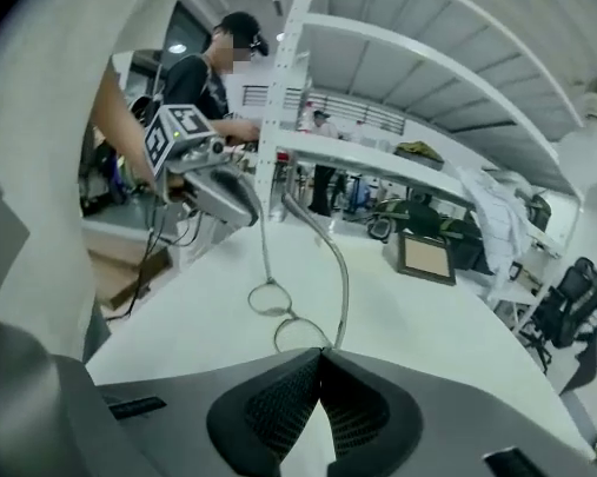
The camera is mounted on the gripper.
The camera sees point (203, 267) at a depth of 27.5 cm.
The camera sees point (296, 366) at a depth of 7.9 cm.
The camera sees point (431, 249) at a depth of 36.6 cm.
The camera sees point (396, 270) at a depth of 35.7 cm.
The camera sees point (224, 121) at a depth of 57.5 cm.
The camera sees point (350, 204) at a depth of 384.3 cm.
